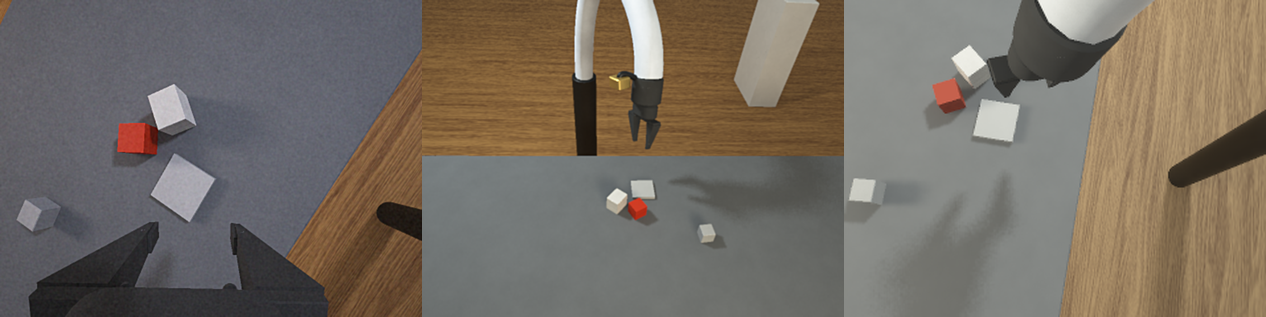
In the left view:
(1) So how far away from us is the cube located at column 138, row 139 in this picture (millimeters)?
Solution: 255 millimeters
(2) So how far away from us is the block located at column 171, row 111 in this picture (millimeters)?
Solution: 241 millimeters
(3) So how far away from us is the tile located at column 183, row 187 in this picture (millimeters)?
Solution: 266 millimeters
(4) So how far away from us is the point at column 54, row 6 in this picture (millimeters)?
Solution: 333 millimeters
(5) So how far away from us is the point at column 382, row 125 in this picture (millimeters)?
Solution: 908 millimeters
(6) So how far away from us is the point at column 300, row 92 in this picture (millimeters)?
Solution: 249 millimeters
